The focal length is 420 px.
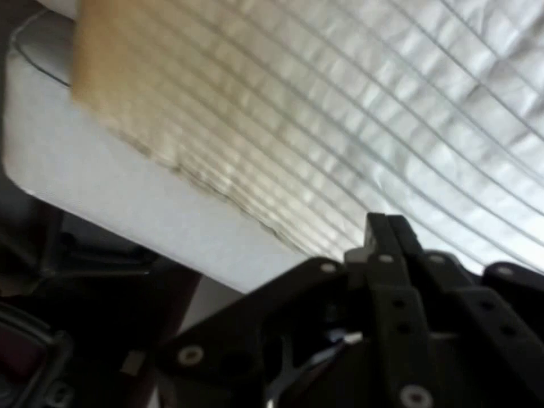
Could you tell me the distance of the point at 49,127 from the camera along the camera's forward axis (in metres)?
0.52

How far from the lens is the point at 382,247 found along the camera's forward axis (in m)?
0.14

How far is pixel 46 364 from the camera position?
120.6 cm

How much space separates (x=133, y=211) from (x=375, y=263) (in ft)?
1.68

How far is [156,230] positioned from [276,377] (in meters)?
0.52

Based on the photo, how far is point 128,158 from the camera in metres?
0.52

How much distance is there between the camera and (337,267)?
123mm

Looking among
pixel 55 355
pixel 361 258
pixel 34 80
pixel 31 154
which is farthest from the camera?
pixel 55 355

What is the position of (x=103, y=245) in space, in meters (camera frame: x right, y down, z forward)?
(-0.563, 0.139, 1.449)

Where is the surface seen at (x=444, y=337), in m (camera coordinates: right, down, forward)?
(0.040, 0.031, 0.094)

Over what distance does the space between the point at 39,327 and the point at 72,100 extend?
944 mm

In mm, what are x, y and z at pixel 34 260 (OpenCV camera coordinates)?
(-748, 180, 1378)

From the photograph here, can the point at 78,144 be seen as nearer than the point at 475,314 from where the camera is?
No

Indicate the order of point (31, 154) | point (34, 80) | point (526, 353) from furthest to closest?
point (31, 154) → point (34, 80) → point (526, 353)

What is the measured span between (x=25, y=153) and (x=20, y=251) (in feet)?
3.21

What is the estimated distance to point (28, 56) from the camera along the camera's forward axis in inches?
18.61

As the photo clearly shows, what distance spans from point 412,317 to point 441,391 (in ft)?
0.08

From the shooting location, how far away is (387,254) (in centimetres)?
13.0

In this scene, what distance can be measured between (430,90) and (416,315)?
11.85 inches

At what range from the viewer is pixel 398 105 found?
0.36 m

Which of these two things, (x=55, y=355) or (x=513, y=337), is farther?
(x=55, y=355)

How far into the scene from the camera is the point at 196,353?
8.8 cm

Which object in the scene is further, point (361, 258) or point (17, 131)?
point (17, 131)
